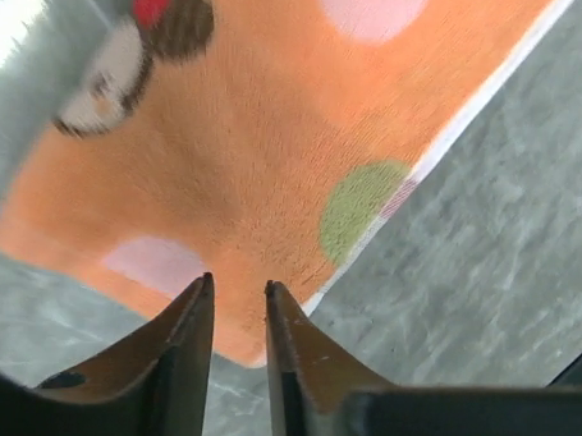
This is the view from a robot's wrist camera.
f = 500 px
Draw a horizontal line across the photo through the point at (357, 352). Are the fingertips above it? yes
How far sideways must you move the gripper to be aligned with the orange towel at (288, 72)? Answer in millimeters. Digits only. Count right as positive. 15
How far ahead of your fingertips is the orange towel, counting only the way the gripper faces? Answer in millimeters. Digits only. 70
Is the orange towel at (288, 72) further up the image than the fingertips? yes
